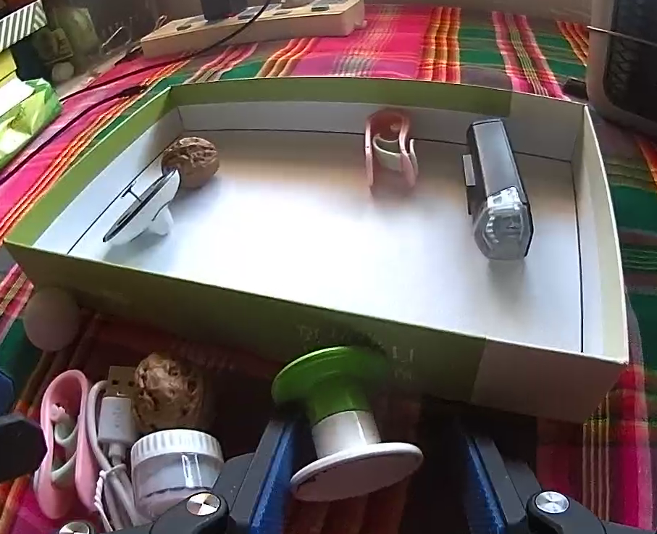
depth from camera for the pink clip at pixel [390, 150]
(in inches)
8.1 inches, roughly.
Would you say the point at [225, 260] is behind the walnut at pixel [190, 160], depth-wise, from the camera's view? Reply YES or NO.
NO
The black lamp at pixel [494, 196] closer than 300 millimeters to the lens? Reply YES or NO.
YES
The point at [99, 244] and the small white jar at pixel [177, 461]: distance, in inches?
Straight line: 5.7 inches.
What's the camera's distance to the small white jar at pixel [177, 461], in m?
0.100 meters or so.
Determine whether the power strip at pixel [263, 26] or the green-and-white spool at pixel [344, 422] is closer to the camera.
The green-and-white spool, by the look of it.
